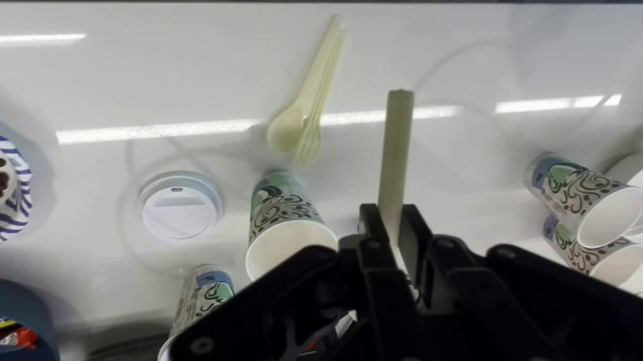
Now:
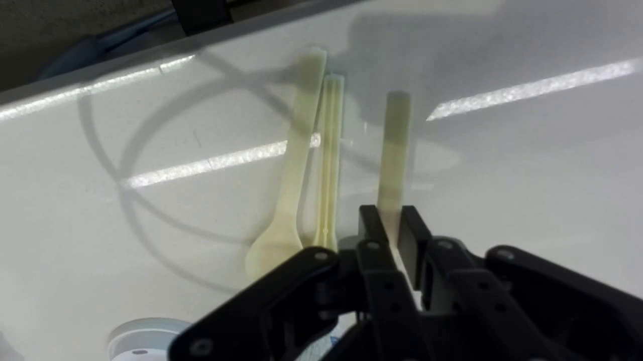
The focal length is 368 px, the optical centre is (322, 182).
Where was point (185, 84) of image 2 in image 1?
[282, 23]
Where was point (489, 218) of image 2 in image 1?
hidden
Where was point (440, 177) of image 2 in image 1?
[380, 99]
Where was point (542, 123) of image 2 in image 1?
[423, 79]
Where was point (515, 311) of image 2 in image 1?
on the gripper
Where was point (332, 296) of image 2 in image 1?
on the gripper
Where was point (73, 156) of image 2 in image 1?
[203, 48]
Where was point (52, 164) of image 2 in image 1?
[188, 50]
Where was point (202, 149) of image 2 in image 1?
[275, 59]
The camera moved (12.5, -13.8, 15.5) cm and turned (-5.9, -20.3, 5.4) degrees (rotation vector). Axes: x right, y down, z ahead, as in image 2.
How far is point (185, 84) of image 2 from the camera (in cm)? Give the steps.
In image 1: (282, 23)
Lens distortion: small
Corrected for the turn = (282, 23) rotated by (5.9, 20.3, -5.4) degrees = (398, -29)
Parallax in x = 398 - 185 = 213 px
Pixels from centre = 398 - 322 = 76 px
Depth = (focal length * move right - pixels from centre * move ahead) / parallax = (368 * 12.5 - 76 * 15.5) / 213 = (4600 - 1178) / 213 = 3422 / 213 = 16.1 cm
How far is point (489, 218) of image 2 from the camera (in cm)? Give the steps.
In image 1: hidden, so can't triangulate
Depth by eye: about 20.5 cm
